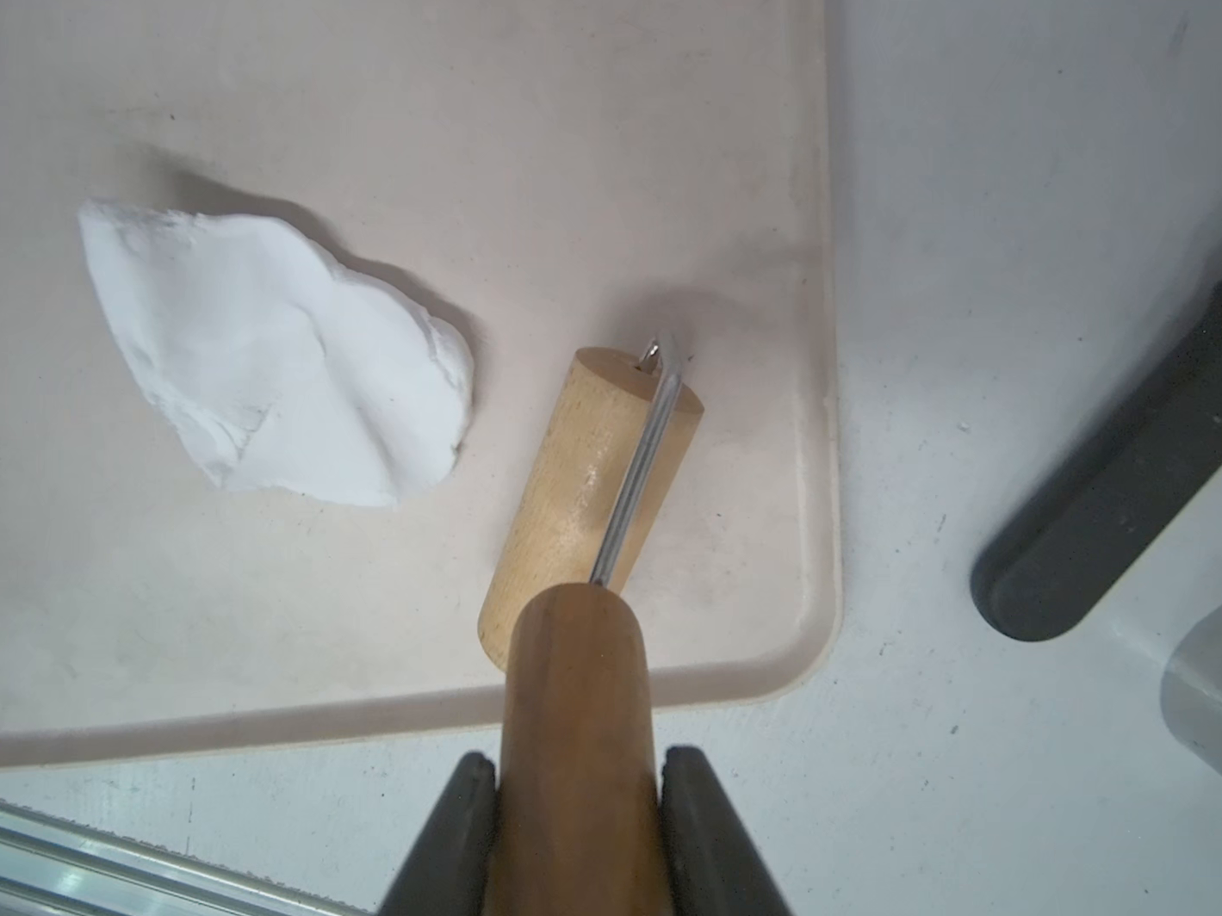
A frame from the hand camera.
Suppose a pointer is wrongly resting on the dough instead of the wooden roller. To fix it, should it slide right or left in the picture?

right

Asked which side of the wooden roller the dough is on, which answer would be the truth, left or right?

left

